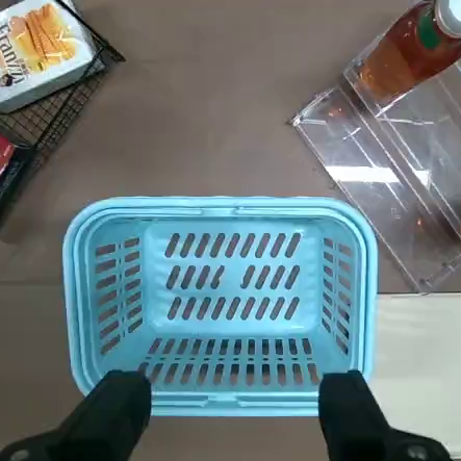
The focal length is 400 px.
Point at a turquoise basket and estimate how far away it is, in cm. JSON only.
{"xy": [233, 299], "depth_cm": 59.7}
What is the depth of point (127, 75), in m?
0.555
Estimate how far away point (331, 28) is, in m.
0.545
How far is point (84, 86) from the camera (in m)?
0.555
